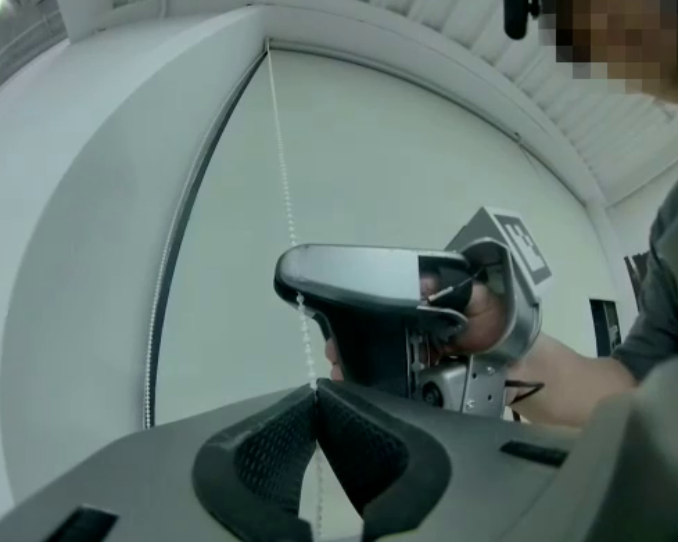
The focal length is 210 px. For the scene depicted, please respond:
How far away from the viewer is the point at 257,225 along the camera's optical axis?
329 mm

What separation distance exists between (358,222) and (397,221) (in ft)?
0.284

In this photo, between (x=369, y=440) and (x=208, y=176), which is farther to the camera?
(x=208, y=176)

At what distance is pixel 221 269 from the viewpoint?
28.6 cm

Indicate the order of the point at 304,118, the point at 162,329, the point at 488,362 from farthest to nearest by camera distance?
the point at 304,118 → the point at 162,329 → the point at 488,362

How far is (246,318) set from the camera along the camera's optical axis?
0.271 meters

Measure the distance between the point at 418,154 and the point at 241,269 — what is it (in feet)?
1.812

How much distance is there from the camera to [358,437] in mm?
70

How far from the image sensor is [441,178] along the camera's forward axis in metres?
0.528

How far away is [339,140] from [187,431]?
56.8 centimetres

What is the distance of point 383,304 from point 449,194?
1.755 feet

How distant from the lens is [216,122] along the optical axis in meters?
0.396

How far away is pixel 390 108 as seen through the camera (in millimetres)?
630

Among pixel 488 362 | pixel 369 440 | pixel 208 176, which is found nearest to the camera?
pixel 369 440

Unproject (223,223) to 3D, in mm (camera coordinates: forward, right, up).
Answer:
(314, -190, 82)

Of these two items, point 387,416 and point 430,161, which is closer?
point 387,416

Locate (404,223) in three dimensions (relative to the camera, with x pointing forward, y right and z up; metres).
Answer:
(0.419, 0.133, 0.096)

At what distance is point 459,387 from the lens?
10.2 centimetres

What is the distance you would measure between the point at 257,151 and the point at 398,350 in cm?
45.8

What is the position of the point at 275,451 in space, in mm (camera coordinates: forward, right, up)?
(62, -23, -70)

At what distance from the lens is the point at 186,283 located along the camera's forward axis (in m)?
0.262

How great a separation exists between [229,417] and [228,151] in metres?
0.480

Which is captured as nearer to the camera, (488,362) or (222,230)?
(488,362)
